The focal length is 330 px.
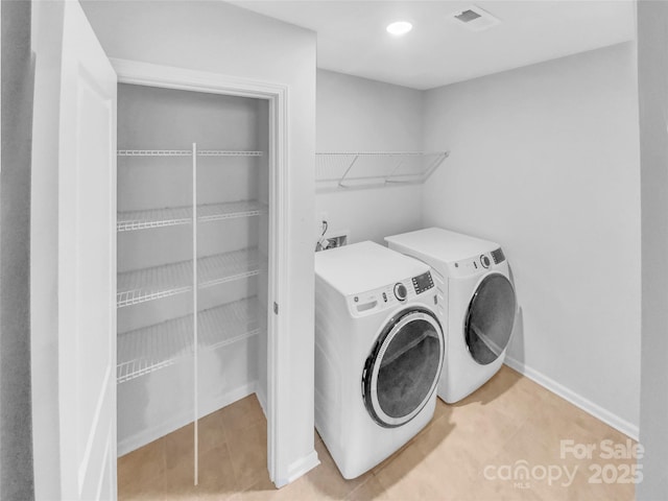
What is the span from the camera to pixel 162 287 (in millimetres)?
1859

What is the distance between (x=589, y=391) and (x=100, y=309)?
9.43 ft

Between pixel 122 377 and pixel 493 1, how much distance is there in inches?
96.2

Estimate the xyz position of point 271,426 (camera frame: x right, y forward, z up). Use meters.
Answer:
(-0.33, 1.78, -0.94)

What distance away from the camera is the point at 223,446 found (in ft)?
6.65

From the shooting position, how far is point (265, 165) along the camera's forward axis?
2.01m

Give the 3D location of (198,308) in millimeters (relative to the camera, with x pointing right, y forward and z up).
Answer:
(-856, 2104, -367)

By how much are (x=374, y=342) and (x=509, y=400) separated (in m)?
1.40

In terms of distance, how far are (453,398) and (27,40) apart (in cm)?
261

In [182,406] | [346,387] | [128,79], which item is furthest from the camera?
[182,406]

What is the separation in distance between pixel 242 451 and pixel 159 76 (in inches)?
79.5

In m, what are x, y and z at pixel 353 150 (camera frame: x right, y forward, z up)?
(0.16, 2.69, 0.81)

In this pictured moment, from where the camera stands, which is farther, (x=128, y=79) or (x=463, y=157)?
(x=463, y=157)

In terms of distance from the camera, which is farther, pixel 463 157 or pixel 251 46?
pixel 463 157

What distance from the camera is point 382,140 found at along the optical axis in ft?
9.38

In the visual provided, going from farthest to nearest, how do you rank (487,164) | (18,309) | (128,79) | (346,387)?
(487,164), (346,387), (128,79), (18,309)

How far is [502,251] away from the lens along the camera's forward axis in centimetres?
260

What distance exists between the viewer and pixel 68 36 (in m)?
0.57

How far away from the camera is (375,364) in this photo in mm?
1683

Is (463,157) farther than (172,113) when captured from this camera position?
Yes

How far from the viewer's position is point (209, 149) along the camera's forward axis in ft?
6.47

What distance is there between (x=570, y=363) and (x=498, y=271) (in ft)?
2.69

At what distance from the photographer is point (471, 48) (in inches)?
77.8
